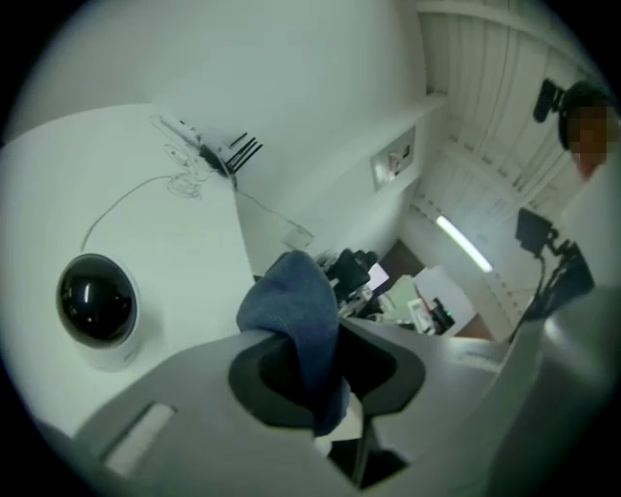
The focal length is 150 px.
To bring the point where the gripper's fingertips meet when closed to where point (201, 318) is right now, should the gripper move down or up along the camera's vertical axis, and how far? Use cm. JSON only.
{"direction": "down", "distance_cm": 5.8}

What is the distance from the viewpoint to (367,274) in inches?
62.94

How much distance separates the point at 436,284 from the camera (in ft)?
8.867

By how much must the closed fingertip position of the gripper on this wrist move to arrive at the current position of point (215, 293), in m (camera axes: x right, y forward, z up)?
(-0.192, 0.123, -0.033)

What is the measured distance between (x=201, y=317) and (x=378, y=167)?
4.831ft

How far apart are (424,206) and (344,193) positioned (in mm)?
2250

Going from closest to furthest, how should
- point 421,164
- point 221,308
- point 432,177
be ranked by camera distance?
point 221,308, point 421,164, point 432,177

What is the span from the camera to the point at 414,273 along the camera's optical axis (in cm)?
327.8

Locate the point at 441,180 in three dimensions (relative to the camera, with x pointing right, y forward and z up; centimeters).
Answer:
(201.5, 177.3, 107.1)

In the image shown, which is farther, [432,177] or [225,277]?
[432,177]

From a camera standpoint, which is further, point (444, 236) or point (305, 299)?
point (444, 236)

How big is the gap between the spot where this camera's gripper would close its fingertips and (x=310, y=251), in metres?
1.573

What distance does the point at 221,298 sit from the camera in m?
0.236

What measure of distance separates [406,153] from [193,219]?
169.4 centimetres

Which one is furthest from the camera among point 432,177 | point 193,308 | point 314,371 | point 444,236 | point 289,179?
point 444,236

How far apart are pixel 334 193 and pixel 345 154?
1.088ft

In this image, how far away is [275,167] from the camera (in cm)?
96.6

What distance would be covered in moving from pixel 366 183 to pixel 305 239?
2.575ft

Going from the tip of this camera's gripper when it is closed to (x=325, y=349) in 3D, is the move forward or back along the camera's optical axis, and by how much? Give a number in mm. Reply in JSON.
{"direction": "back", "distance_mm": 30}

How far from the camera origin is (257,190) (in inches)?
40.67

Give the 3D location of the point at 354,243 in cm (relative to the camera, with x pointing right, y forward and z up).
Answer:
(59.3, 216.1, 6.0)

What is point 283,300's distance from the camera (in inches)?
3.16

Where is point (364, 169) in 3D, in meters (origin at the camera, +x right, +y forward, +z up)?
(0.405, 1.096, 0.646)

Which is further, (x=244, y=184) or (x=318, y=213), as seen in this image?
(x=318, y=213)

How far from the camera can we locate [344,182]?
1113 millimetres

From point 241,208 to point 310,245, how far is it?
79.5 cm

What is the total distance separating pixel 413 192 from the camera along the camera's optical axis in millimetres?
2262
